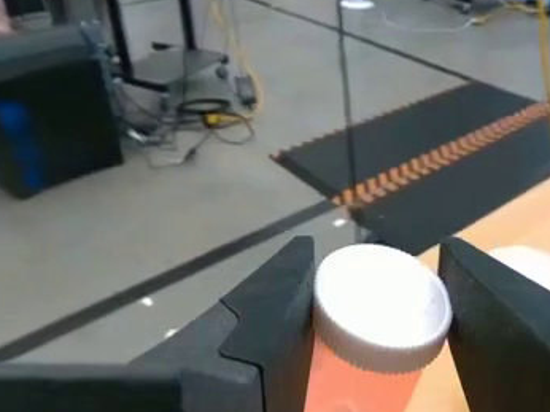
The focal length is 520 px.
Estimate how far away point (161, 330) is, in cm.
146.7
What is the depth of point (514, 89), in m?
2.913
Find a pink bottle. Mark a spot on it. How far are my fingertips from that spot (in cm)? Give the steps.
Where the fingertips would meet: pixel (374, 268), depth ≈ 11.0 cm
Pink bottle: pixel (380, 315), depth ≈ 9.0 cm
Ahead = object depth - fingertip depth = 9.0 - 11.0 = -2.0 cm
Right of the fingertips ≈ -0.1 cm
Down from the fingertips ≈ 0.5 cm
Distance = √(ahead² + right² + down²) = √((-2.0)² + (-0.1)² + 0.5²) = 2.1 cm
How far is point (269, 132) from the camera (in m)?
2.484
